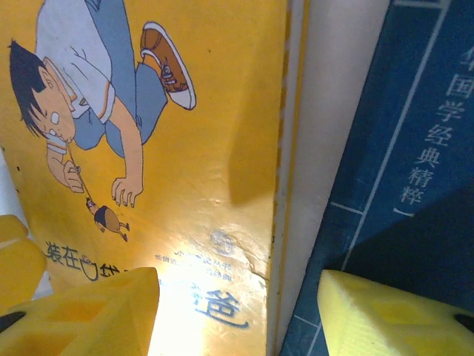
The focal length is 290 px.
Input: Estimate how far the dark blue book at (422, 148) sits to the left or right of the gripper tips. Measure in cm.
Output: 4.2 right
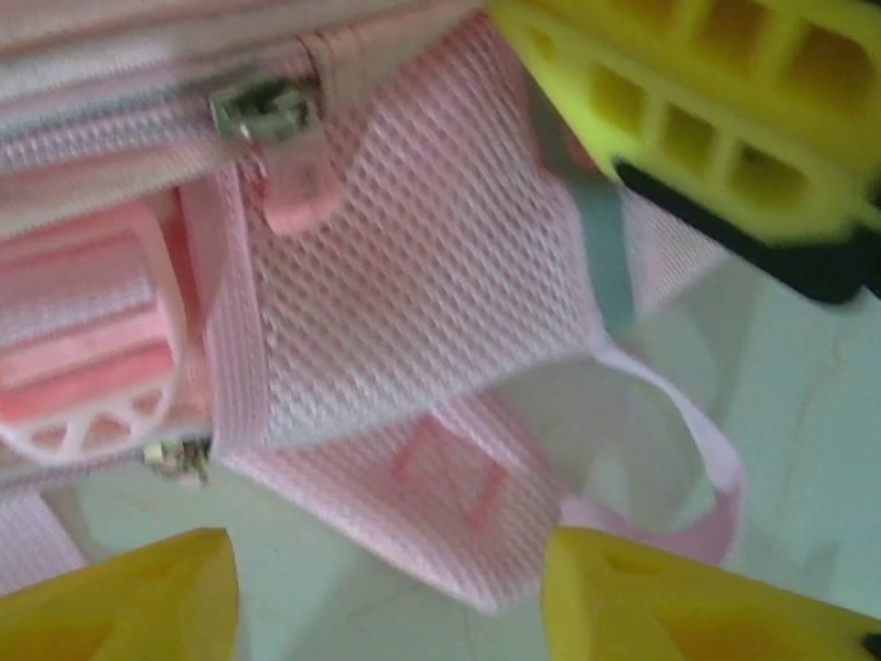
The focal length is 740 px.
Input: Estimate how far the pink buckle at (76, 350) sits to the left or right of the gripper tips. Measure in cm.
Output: 4.3 left
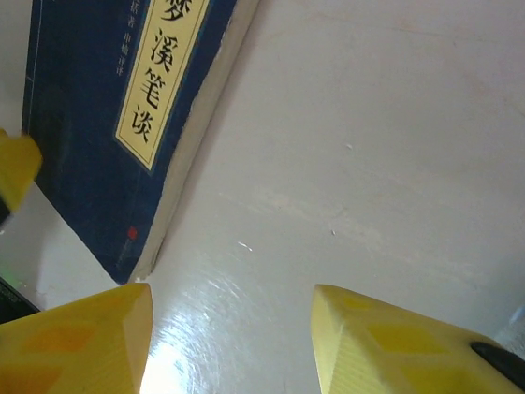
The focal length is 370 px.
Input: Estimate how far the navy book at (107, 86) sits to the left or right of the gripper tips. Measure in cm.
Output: 6.2 left
